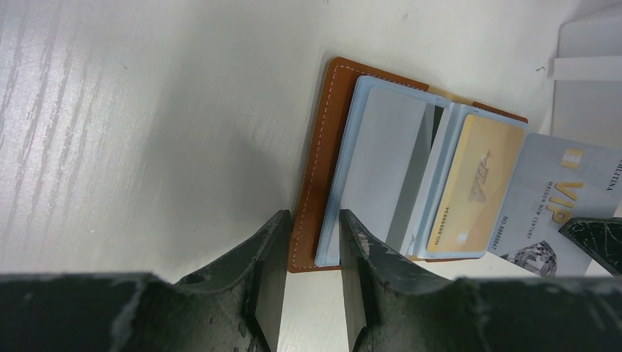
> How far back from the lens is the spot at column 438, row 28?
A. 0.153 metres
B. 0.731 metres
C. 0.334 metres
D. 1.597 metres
A.
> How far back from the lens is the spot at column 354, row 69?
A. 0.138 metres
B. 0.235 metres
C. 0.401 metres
A.
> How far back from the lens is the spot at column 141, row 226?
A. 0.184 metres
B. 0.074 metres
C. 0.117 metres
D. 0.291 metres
C.
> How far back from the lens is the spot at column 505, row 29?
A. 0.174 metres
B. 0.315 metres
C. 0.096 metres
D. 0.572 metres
A.
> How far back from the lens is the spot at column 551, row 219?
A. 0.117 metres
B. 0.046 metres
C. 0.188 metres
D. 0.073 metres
C.
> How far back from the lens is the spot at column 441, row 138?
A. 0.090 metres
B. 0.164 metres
B.
